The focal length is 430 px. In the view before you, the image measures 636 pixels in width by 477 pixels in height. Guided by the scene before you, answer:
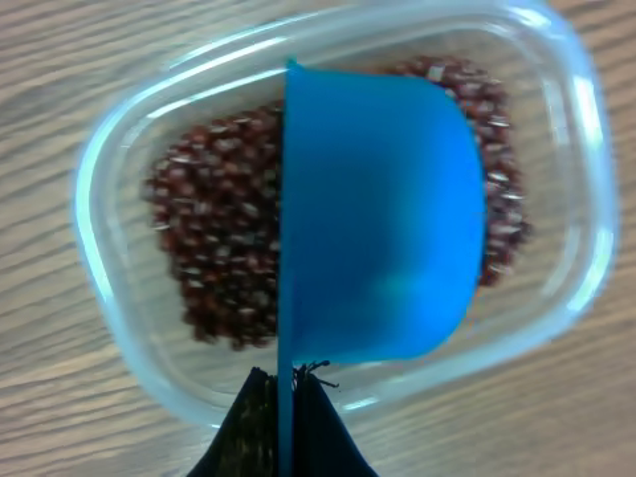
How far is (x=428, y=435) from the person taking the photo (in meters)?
0.23

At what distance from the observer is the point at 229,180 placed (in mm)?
153

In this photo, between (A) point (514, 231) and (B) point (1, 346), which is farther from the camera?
(B) point (1, 346)

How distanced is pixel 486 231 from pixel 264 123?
9.1 centimetres

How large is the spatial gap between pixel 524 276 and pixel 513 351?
0.04 meters

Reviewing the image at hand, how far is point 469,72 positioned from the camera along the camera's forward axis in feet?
0.50

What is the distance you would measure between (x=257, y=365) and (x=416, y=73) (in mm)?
146

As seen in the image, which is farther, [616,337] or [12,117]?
[616,337]

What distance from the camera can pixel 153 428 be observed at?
0.21m

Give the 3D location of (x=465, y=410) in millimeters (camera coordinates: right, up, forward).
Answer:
(78, -91, 232)

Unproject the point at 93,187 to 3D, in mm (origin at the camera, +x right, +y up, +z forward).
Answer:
(-63, 14, 116)

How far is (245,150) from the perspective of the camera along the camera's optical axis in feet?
0.50

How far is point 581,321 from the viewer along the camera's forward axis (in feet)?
0.76

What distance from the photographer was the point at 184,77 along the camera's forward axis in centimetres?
18.0

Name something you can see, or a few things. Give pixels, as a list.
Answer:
- bright blue scoop (383, 225)

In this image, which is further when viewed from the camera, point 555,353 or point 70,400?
point 555,353

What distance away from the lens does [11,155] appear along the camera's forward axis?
176mm

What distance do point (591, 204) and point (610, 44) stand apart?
0.07 meters
